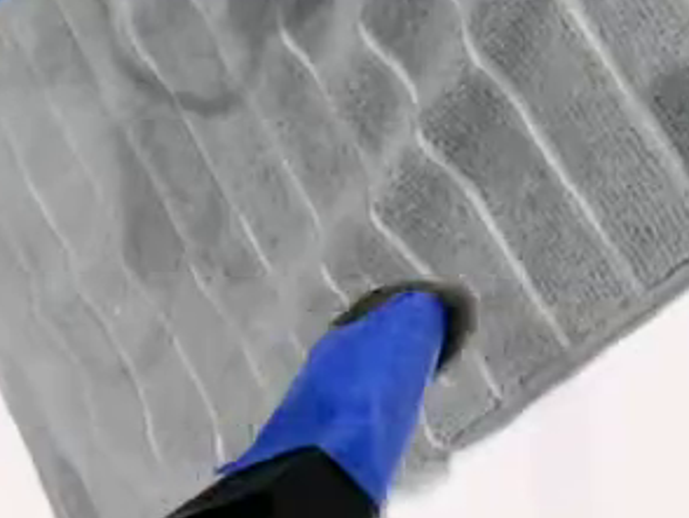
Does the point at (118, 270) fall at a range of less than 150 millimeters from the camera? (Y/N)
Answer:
N
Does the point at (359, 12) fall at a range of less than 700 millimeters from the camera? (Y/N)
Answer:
Y
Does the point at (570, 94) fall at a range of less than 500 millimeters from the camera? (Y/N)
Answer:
Y
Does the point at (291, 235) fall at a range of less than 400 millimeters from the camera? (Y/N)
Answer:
Y
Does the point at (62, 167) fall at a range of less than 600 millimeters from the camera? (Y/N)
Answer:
Y
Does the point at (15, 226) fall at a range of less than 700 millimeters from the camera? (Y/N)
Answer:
Y
